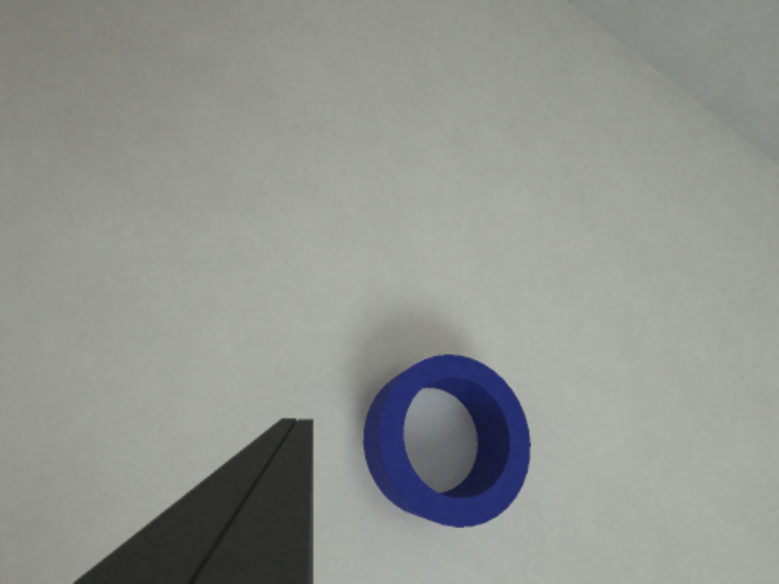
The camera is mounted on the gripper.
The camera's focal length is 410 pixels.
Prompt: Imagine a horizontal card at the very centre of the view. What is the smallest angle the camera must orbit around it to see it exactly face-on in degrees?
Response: About 27 deg

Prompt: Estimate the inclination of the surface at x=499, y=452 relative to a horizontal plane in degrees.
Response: About 90 deg

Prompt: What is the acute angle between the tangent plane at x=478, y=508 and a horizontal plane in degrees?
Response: About 0 deg

